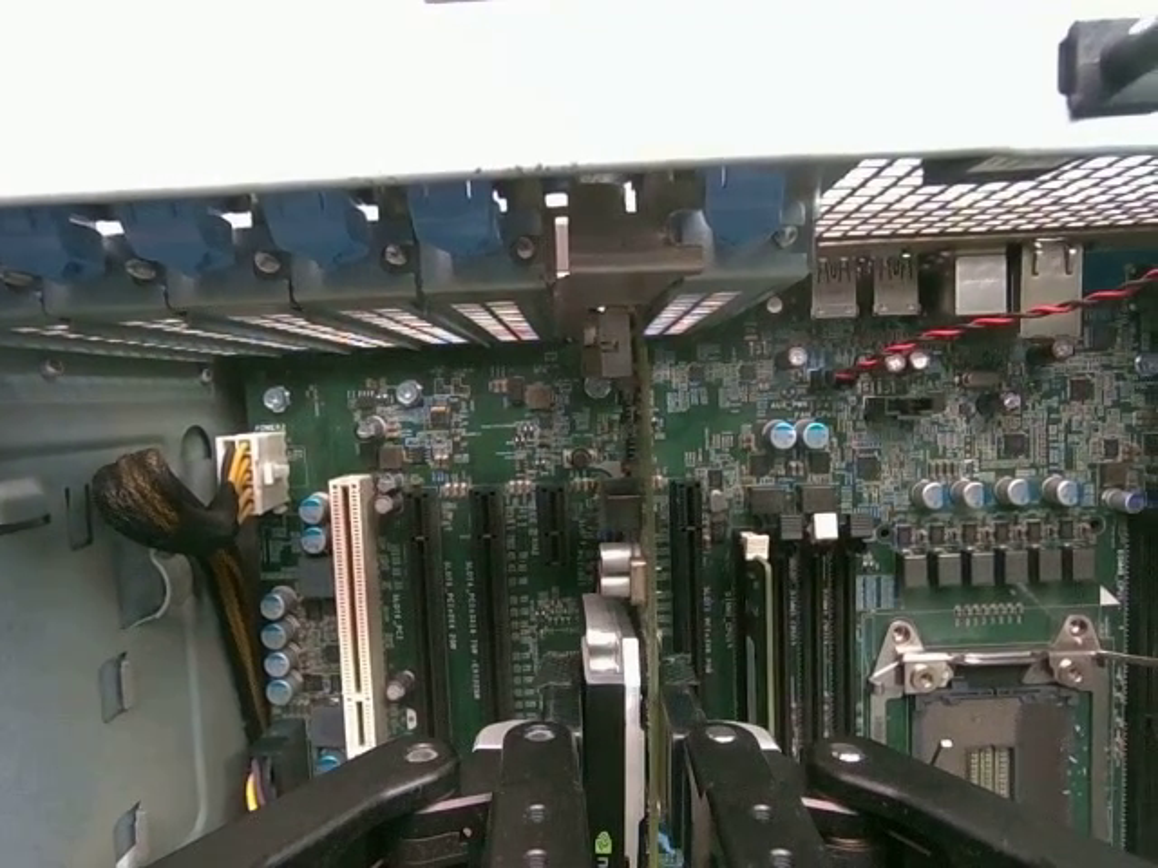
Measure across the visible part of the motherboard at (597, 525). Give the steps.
Real size ~ 26.5 cm
Edges: (292, 498), (1128, 573)
Size in the image = sqrt((1128 - 292)**2 + (573 - 498)**2) = 839 px
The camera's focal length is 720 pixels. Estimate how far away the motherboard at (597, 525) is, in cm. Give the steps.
Distance from the camera = focal length * real size / size in the image = 720 * 26.5 / 839 = 22.7 cm
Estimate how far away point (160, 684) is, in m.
0.185
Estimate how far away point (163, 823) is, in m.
0.185
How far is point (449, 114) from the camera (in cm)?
7.0
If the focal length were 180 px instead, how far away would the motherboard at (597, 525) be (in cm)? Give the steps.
Distance from the camera = focal length * real size / size in the image = 180 * 26.5 / 839 = 5.7 cm
